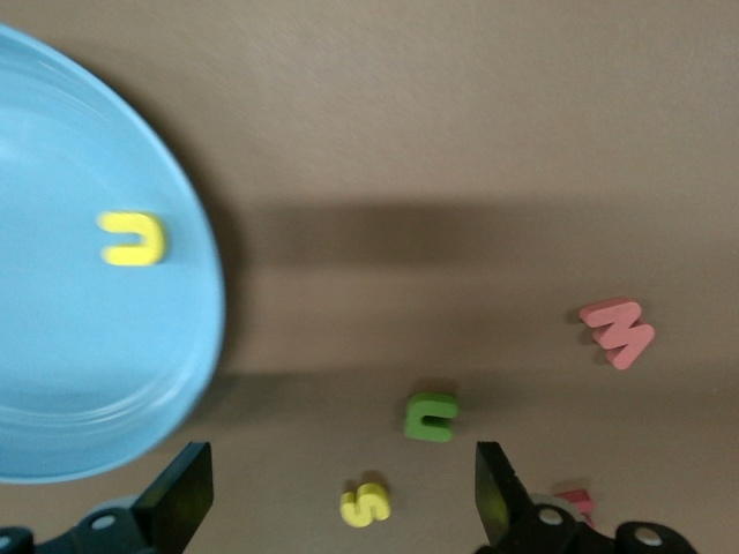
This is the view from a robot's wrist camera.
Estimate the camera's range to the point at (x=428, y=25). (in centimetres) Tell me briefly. The camera is separated from the point at (x=428, y=25) by 17.5 cm.
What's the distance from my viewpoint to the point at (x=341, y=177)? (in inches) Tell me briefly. Along the camera's viewing axis, the point at (x=341, y=177) is 7.6 in out.
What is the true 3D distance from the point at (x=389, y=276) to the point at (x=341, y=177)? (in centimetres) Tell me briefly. The point at (x=389, y=276) and the point at (x=341, y=177) sit about 4.9 cm from each other.
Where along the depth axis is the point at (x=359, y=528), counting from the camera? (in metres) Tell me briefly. The point at (x=359, y=528) has a depth from the camera of 0.251 m.
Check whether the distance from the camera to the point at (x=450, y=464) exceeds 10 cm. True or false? true
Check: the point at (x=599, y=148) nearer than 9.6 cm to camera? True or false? false
